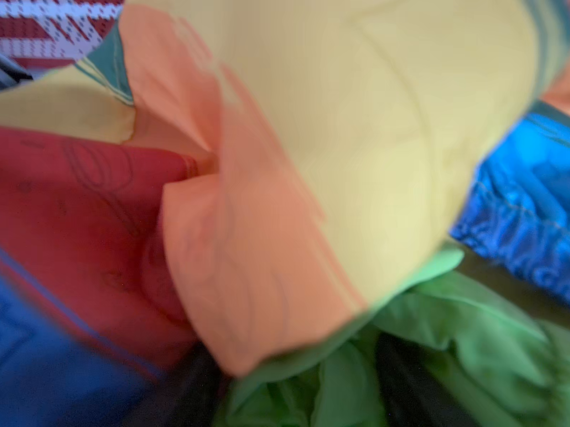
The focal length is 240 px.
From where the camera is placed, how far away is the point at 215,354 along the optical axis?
2.98 inches

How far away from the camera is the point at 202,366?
74 mm

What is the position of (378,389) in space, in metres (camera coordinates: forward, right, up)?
(0.076, 0.030, -0.052)

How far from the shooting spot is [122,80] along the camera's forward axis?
114 millimetres

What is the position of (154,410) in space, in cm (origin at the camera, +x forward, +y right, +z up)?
(6.1, -3.2, -4.5)

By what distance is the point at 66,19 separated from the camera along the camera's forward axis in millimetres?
229

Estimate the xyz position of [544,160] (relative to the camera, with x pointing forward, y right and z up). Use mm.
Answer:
(76, 87, 17)

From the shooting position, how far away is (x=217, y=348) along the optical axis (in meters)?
0.075

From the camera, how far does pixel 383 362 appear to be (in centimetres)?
7.6

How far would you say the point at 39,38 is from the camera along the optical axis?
0.814 feet

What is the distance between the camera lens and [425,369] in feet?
0.229

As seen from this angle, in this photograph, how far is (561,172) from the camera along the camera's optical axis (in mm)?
74
